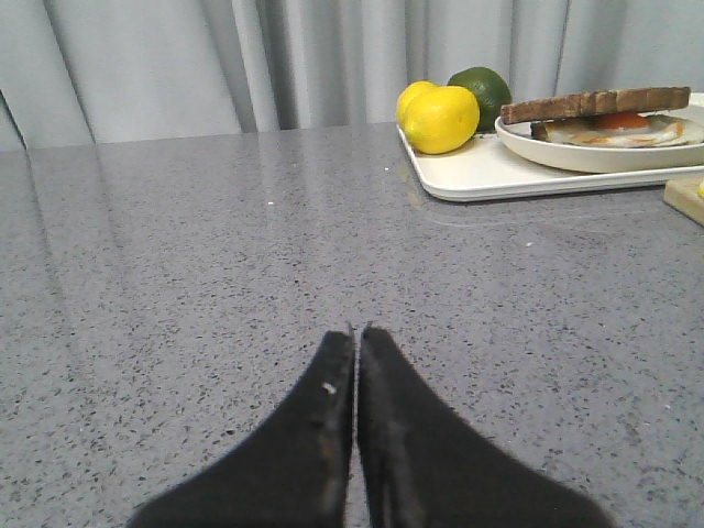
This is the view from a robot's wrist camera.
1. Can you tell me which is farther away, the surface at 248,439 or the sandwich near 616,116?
The sandwich near 616,116
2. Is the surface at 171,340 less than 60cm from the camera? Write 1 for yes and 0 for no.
1
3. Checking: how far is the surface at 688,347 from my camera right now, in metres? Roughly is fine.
Around 0.24m
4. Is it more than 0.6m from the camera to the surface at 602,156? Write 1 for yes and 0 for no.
0
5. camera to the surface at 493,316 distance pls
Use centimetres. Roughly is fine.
Around 27cm
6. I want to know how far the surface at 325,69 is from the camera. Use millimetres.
Around 699mm
